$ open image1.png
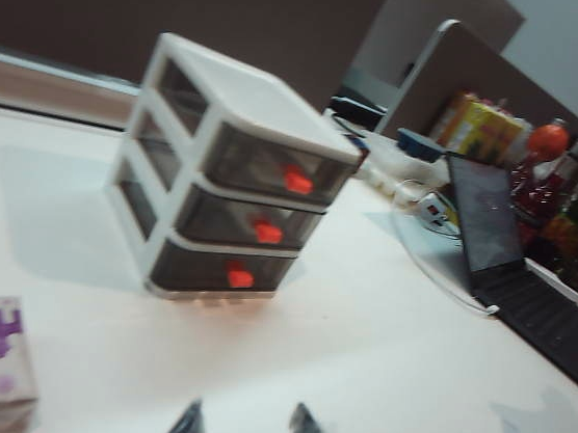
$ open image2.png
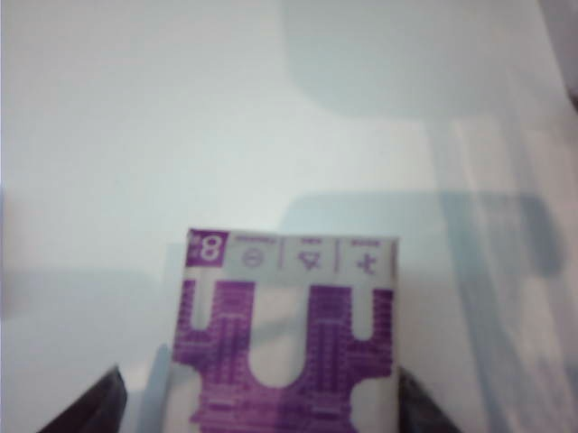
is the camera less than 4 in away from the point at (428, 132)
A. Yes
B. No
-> B. No
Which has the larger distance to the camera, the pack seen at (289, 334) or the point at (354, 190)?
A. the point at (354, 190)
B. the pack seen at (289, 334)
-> A. the point at (354, 190)
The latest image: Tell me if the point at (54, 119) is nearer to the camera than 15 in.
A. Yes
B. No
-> A. Yes
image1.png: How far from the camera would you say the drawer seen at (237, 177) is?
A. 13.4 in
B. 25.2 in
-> A. 13.4 in
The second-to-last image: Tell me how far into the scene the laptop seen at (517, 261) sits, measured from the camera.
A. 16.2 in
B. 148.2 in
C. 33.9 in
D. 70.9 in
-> C. 33.9 in
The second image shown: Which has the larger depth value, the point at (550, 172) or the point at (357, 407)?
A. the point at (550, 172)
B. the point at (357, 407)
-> A. the point at (550, 172)
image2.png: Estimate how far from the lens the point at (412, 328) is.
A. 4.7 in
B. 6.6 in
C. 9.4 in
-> A. 4.7 in
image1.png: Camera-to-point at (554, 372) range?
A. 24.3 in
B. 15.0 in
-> A. 24.3 in
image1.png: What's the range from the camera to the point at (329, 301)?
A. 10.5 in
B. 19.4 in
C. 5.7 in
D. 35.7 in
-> B. 19.4 in
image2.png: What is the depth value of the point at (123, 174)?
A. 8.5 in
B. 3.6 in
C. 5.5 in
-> C. 5.5 in
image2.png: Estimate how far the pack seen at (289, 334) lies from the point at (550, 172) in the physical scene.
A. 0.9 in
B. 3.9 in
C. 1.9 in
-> B. 3.9 in
